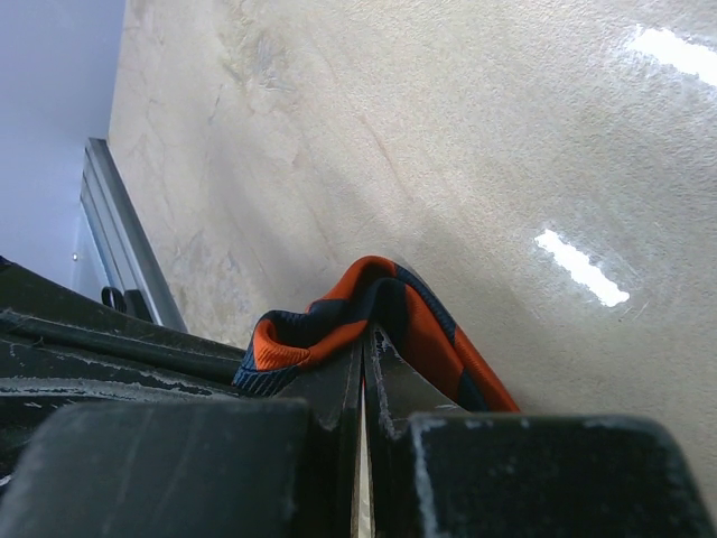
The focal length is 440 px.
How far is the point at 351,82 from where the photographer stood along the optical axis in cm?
16.0

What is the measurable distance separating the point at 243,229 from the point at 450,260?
130 mm

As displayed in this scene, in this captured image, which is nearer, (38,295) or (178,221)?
(38,295)

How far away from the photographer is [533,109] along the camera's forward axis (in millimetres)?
111

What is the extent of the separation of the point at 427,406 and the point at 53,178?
1.695ft

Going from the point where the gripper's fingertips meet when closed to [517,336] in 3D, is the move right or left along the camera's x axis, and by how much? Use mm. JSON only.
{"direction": "right", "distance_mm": 42}

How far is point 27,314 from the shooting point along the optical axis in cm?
10.0

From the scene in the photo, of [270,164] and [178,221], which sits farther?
[178,221]

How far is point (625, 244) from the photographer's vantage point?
98 mm

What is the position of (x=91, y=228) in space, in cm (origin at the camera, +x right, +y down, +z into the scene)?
(-28.7, -5.0, 45.4)

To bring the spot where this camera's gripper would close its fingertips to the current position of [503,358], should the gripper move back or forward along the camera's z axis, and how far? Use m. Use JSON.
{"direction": "back", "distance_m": 0.028}

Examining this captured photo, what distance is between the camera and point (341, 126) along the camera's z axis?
165mm

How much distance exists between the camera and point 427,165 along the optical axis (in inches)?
5.39

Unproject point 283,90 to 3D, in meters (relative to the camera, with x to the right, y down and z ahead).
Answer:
(-0.037, -0.081, 0.192)

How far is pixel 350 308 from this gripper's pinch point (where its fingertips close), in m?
0.03

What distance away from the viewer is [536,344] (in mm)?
115

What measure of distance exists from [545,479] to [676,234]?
0.08 meters

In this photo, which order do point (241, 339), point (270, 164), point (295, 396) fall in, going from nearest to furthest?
point (295, 396), point (270, 164), point (241, 339)

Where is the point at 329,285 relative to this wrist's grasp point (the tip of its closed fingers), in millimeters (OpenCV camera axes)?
(-14, -14, 27)

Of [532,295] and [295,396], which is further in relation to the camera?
[532,295]

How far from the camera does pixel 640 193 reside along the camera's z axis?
0.312ft

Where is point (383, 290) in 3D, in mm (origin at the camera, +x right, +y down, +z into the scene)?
(5, 5, 134)

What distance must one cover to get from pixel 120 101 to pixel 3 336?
0.35 metres

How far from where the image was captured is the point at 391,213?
14.9cm

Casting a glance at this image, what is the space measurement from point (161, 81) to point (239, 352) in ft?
0.88

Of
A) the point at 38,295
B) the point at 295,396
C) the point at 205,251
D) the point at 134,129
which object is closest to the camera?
the point at 295,396

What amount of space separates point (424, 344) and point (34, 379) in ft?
0.32
